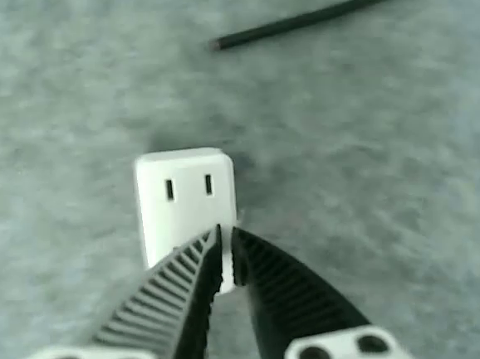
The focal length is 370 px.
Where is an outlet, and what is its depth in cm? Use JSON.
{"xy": [185, 186], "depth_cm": 12.4}
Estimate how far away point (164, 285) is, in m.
0.095
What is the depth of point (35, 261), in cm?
14.0
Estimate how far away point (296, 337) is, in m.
0.079
